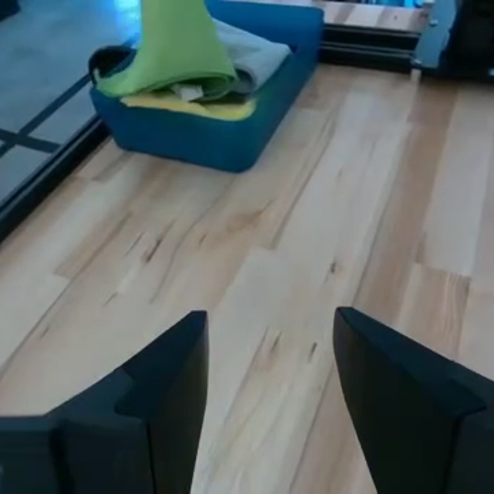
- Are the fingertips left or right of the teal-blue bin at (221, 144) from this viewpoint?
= right
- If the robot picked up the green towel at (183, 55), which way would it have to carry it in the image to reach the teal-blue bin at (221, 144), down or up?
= down
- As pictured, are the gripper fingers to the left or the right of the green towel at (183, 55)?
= right
